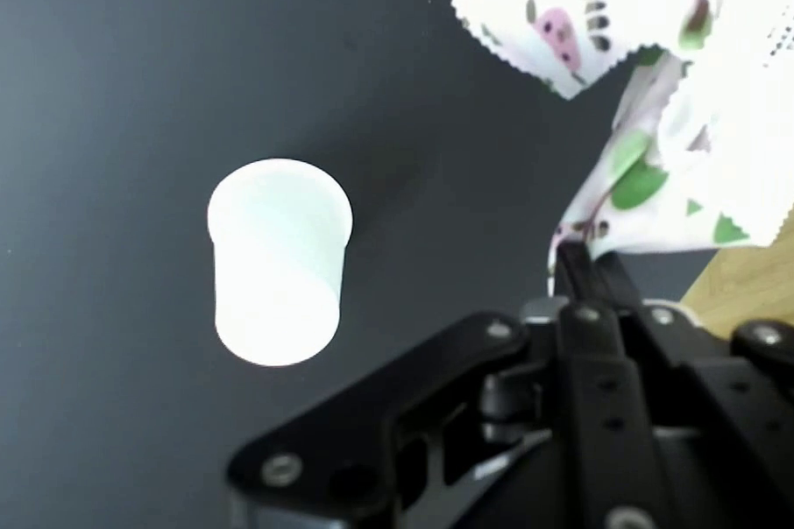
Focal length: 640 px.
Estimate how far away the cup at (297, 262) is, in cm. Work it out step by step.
True size ≈ 7.0 cm
Endpoints: (215, 262), (343, 262)
Apparent size = 343 - 215 = 128 px
Depth = focal length · true size / apparent size = 640 · 7.0 / 128 = 35.0 cm
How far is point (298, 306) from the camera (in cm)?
32.6
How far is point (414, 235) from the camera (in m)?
0.451
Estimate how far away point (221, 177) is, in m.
0.400
